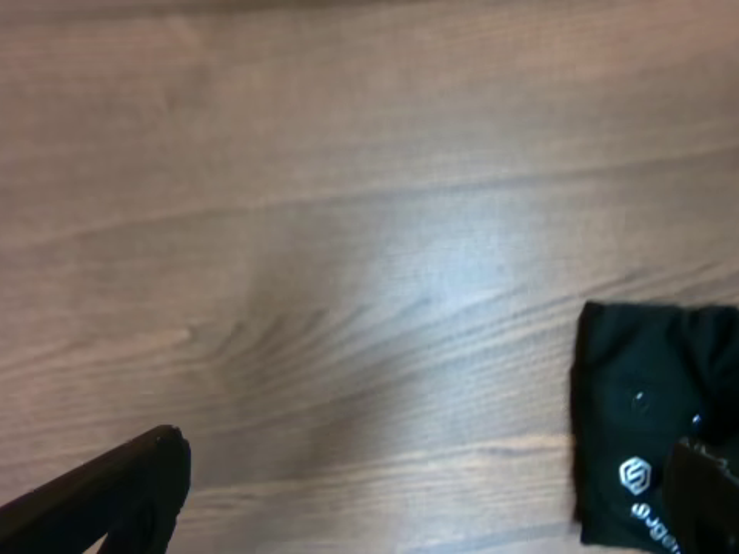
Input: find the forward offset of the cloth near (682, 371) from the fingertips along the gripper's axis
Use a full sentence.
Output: Depth-wise, along the approach, the cloth near (682, 371) lies in front of the fingers by 26.2 centimetres.
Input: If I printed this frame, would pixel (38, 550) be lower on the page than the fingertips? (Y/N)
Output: Y.
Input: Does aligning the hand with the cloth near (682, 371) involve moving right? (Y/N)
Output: Y
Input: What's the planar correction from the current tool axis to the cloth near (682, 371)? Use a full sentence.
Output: The in-plane displacement from the gripper axis to the cloth near (682, 371) amounts to 20.7 centimetres to the right and 17.5 centimetres down.
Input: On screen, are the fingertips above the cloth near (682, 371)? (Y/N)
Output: N.
